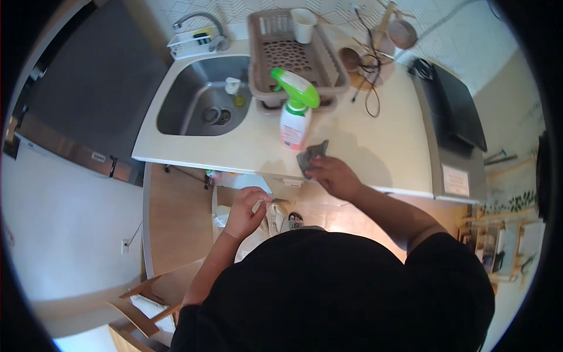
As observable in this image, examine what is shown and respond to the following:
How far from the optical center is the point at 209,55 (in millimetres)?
602

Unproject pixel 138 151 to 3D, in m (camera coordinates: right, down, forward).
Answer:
(-0.517, -0.095, 0.527)

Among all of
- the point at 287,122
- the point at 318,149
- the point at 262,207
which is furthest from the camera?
the point at 318,149

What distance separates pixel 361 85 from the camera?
51.0 cm

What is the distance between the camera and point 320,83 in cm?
49.0

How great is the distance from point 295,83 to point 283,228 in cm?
111.7

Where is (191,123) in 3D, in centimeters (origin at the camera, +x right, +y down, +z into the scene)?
(-40.0, -24.8, 75.4)

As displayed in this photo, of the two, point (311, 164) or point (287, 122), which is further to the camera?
point (311, 164)

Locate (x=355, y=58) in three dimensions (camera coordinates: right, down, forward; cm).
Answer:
(27.7, -41.4, 48.6)

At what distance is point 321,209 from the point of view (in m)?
1.295

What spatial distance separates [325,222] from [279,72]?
117.1cm

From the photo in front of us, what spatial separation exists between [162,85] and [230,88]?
308mm

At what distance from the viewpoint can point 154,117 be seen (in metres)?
0.557

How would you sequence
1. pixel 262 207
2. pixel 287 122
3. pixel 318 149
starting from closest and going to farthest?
pixel 287 122
pixel 262 207
pixel 318 149

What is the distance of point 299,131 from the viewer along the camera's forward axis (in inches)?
14.63

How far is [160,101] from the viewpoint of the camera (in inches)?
22.41

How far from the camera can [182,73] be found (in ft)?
2.000

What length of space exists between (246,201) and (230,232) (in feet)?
0.257

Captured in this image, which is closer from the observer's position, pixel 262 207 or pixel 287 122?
pixel 287 122

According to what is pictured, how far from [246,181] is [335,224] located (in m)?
0.724

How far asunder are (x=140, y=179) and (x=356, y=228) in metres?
1.427

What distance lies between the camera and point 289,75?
27.2 centimetres

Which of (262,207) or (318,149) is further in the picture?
(318,149)
